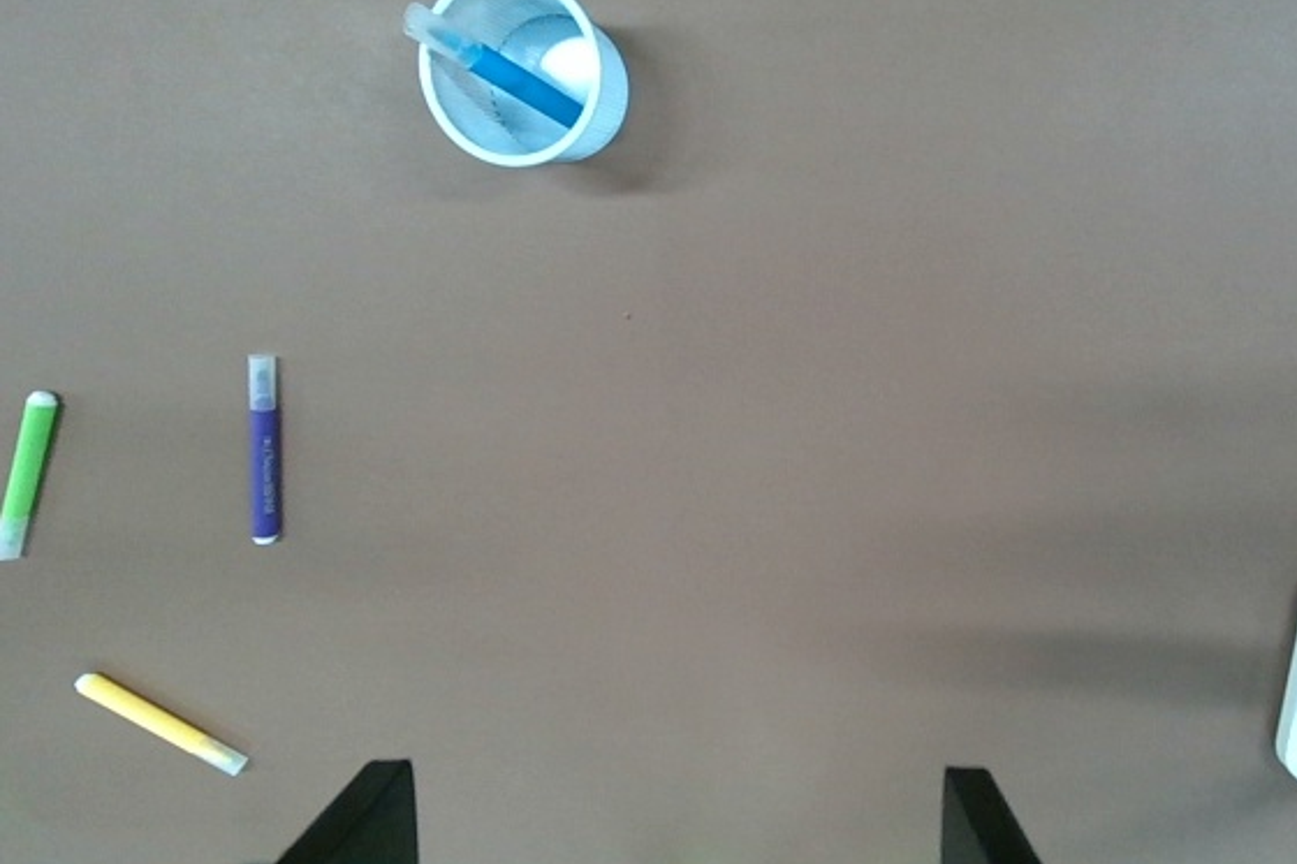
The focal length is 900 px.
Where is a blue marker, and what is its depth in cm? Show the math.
Position in the image: (265, 464)
Opposite edges: (262, 355), (267, 542)
Size in pixels = sqrt((267 - 262)^2 + (542 - 355)^2) = 187 px
Physical size: about 12.6 cm
Distance from the camera = focal length * physical size / size in pixels = 900 * 12.6 / 187 = 60.6 cm
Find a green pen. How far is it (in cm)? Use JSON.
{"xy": [38, 418], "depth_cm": 58.4}
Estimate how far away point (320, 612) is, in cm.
63.3
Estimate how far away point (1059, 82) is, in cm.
50.8
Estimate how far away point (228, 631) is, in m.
0.640
